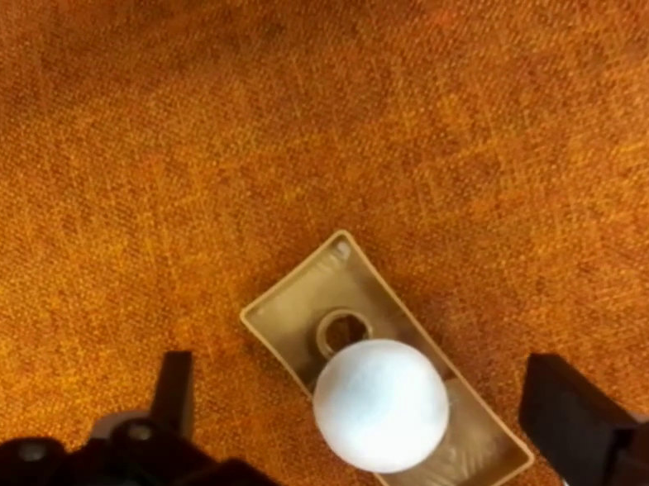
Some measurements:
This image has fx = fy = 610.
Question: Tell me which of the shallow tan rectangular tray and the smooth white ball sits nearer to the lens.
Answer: the smooth white ball

